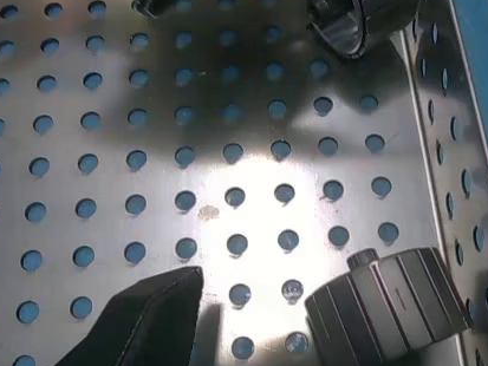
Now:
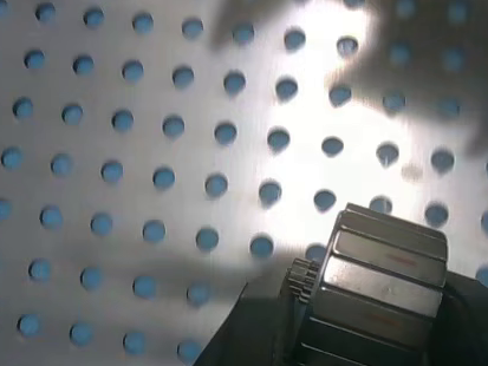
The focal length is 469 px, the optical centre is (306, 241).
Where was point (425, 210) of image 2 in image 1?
[227, 243]
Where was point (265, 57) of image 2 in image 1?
[66, 139]
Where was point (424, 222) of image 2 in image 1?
[228, 253]
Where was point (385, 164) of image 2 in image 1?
[185, 210]
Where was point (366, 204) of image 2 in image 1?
[172, 248]
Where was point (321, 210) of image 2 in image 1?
[132, 262]
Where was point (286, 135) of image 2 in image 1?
[93, 202]
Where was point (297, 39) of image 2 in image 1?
[93, 119]
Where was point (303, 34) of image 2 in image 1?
[98, 115]
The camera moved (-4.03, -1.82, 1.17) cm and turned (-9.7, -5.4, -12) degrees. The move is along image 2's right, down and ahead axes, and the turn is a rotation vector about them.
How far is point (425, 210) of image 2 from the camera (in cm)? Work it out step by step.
Same point in image 1: (227, 243)
Lens distortion: small
With the camera's turn undone = (227, 243) rotated by (9.7, 5.4, 12) degrees = (280, 152)
Shift in x = 280 - 425 = -145 px
Pixels from centre = 280 - 306 = -26 px
Depth = (focal length * move right - pixels from centre * move ahead) / shift = (469 * (-4.03) - (-26) * 1.17) / (-145) = (-1890.07 - (-30.42)) / (-145) = -1859.65 / (-145) = 12.8 cm
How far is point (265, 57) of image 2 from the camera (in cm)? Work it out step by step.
Same point in image 1: (66, 139)
Lens distortion: small
With the camera's turn undone = (66, 139) rotated by (9.7, 5.4, 12) degrees = (141, 13)
Shift in x = 141 - 265 = -124 px
Pixels from centre = 141 - 306 = -165 px
Depth = (focal length * move right - pixels from centre * move ahead) / shift = (469 * (-4.03) - (-165) * 1.17) / (-124) = (-1890.07 - (-193.05)) / (-124) = -1697.02 / (-124) = 13.7 cm
